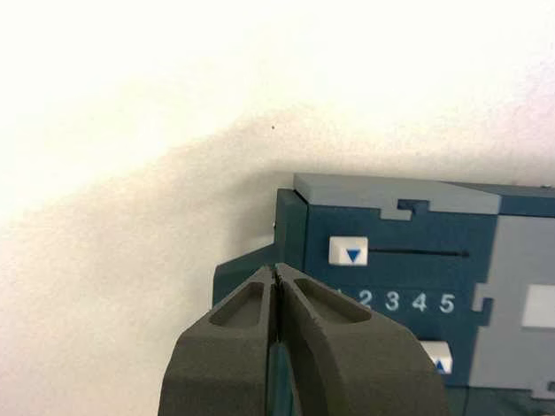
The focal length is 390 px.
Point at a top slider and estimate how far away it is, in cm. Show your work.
Position in the image: (347, 252)
Edge pixels: (328, 251), (367, 251)
Apparent span = 367 - 328 = 39 px
Real span ≈ 2.0 cm
Distance from the camera = focal length × real span / apparent span = 390 × 2.0 / 39 = 20.0 cm
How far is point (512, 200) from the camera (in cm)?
19.8
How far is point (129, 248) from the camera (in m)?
0.29
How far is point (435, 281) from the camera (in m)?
0.21
